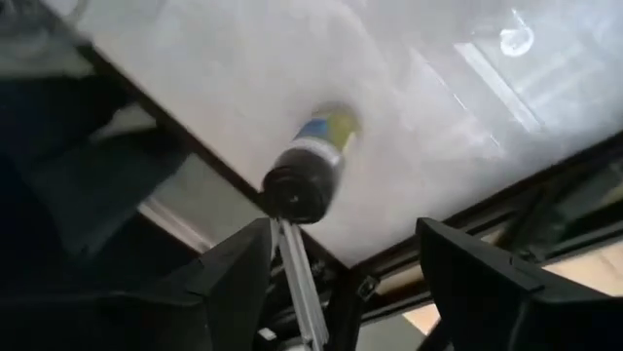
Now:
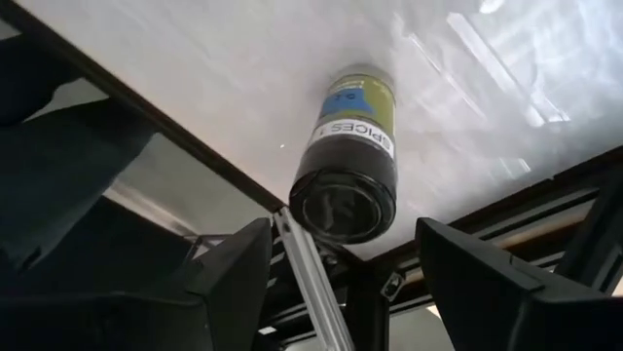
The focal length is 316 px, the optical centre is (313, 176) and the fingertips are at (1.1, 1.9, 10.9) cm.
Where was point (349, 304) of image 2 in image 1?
[330, 302]
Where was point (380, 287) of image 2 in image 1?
[356, 287]
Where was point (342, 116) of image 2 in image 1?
[306, 136]
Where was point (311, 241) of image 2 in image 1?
[302, 245]
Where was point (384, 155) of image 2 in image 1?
[326, 162]
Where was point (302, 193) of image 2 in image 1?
[266, 183]
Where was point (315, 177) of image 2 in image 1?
[275, 173]
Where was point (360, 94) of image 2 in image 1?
[324, 122]
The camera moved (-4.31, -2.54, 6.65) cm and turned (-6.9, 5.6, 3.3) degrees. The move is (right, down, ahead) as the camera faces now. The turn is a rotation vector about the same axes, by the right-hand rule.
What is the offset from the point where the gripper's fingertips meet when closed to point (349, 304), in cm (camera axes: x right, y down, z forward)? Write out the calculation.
In image 1: (330, 302)
Lens distortion: small
With the camera's turn undone = (330, 302) rotated by (6.9, -5.6, -3.3) degrees = (305, 259)
Shift in y = 259 − 304 = -45 px
Pixels from centre = 259 − 176 = 83 px
Depth = (focal length × move down − pixels from centre × move ahead) ÷ shift = (316 × (-2.54) − 83 × 6.65) ÷ (-45) = (-802.64 − 551.95) ÷ (-45) = -1354.59 ÷ (-45) = 30.1 cm
Right of the camera = (x − centre x) × depth ÷ focal length = (349 − 313) × 30.1 ÷ 316 = 3.4 cm
Down from the camera = (y − centre y) × depth ÷ focal length = (304 − 176) × 30.1 ÷ 316 = 12.2 cm
From the fingertips = (right, down, depth) − fingertips = (3.4, 12.2, 30.1) − (1.1, 1.9, 10.9) = (2.3, 10.3, 19.2) cm
Between the fingers? no
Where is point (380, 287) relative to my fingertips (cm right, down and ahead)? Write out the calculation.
In image 1: (356, 287)
Lens distortion: small
With the camera's turn undone = (356, 287) rotated by (6.9, -5.6, -3.3) degrees = (329, 243)
Shift in x = 329 − 380 = -51 px
Pixels from centre = 329 − 313 = 16 px
Depth = (focal length × move right − pixels from centre × move ahead) ÷ shift = (316 × (-4.31) − 16 × 6.65) ÷ (-51) = (-1361.96 − 106.4) ÷ (-51) = -1468.36 ÷ (-51) = 28.8 cm
Right of the camera = (x − centre x) × depth ÷ focal length = (380 − 313) × 28.8 ÷ 316 = 6.1 cm
Down from the camera = (y − centre y) × depth ÷ focal length = (287 − 176) × 28.8 ÷ 316 = 10.1 cm
From the fingertips = (right, down, depth) − fingertips = (6.1, 10.1, 28.8) − (1.1, 1.9, 10.9) = (5.0, 8.2, 17.9) cm
Between the fingers? no
